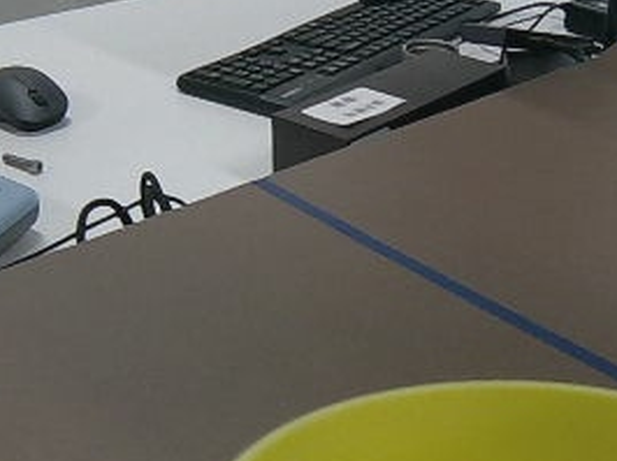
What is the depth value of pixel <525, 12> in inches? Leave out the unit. 49.3
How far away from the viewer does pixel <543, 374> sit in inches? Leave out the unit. 19.6
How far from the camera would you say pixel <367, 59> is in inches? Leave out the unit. 43.8
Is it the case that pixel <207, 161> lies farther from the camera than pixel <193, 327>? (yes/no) yes
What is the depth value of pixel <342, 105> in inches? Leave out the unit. 34.9
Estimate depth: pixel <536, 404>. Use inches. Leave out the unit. 5.4
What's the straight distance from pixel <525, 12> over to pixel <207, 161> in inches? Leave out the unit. 19.8
